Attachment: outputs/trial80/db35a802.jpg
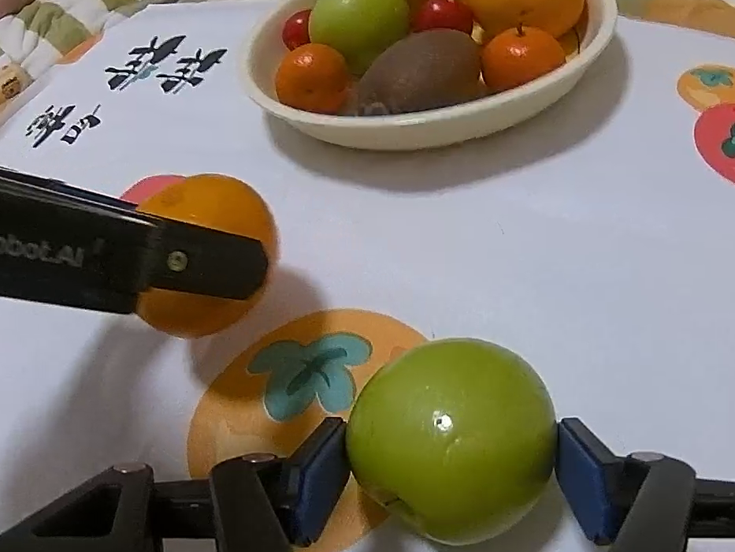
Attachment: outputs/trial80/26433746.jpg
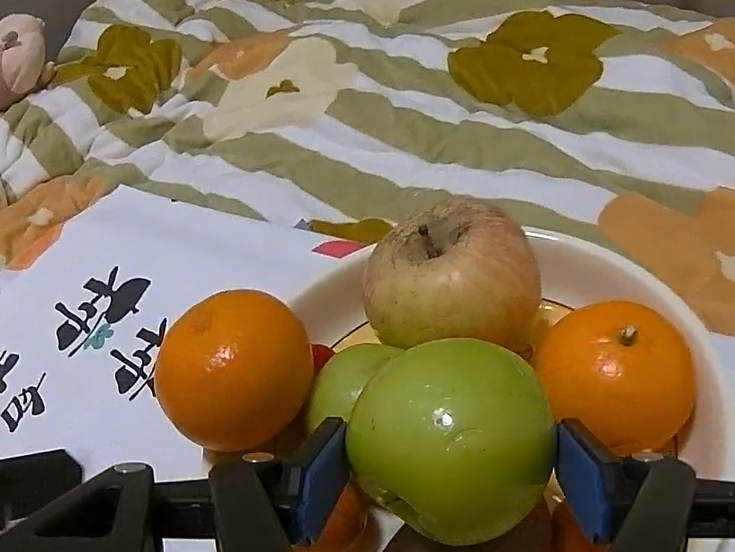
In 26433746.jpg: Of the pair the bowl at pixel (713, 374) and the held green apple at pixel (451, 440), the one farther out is the bowl.
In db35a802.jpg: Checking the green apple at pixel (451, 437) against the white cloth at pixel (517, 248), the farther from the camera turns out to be the white cloth.
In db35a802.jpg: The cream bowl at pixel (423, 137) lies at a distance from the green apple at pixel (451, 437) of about 6.0 inches.
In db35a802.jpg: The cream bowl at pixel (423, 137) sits 9.4 inches from the camera.
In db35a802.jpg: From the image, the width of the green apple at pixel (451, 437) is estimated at 1.8 inches.
